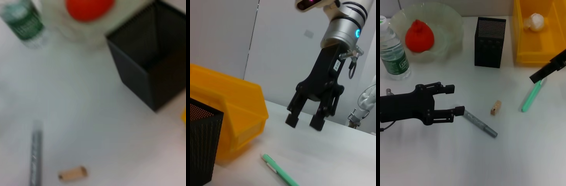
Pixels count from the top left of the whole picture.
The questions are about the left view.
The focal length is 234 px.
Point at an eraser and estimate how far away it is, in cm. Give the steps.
Location: (73, 173)
Opposite edges: (58, 178), (86, 170)
Span in the image = sqrt((86 - 58)^2 + (178 - 170)^2) = 29 px
Real span: about 3.9 cm
Distance from the camera = focal length * real span / span in the image = 234 * 3.9 / 29 = 31.5 cm
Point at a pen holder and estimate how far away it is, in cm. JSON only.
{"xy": [153, 74], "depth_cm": 23.1}
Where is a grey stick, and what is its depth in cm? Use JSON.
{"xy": [36, 156], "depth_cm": 33.3}
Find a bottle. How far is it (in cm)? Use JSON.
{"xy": [23, 21], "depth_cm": 38.8}
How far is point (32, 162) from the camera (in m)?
0.333
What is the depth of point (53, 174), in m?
0.318
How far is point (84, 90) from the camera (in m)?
0.357
